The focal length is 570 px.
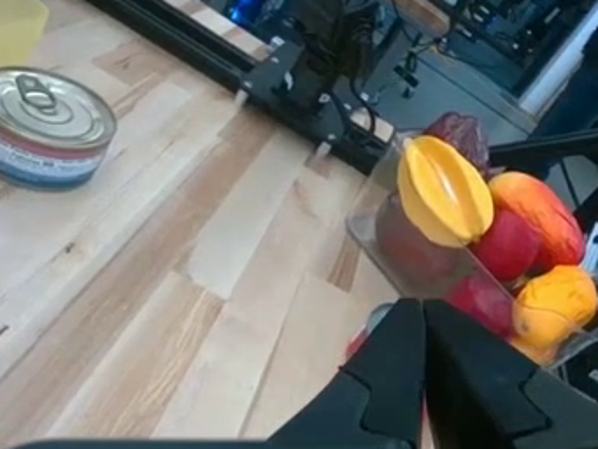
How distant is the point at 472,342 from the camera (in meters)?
0.08

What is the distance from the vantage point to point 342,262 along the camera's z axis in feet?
1.70

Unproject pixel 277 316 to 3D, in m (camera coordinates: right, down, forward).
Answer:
(-0.014, 0.068, 0.428)

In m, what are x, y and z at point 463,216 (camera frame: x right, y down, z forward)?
(0.138, -0.007, 0.462)

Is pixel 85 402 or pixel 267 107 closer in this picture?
pixel 85 402

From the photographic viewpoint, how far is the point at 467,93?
345.5 centimetres

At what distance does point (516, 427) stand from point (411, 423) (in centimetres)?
1.1

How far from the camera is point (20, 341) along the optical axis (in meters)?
0.32

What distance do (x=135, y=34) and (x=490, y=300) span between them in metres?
0.47

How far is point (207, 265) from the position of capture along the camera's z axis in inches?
16.99

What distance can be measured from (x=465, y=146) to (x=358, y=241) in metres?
0.14

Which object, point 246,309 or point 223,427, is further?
point 246,309

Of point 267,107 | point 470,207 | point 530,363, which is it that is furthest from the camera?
point 267,107

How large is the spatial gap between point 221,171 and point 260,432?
0.847ft

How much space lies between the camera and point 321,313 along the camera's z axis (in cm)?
45.2

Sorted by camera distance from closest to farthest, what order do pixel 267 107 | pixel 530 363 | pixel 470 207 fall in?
1. pixel 530 363
2. pixel 470 207
3. pixel 267 107

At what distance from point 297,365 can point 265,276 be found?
83 mm

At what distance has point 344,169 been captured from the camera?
2.150 feet

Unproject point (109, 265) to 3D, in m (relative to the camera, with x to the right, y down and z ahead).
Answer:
(-0.122, 0.027, 0.390)

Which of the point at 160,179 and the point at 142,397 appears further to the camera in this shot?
the point at 160,179

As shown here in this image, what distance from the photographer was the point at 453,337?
0.276ft

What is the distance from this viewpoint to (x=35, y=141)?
382 mm

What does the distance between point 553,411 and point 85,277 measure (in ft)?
1.15
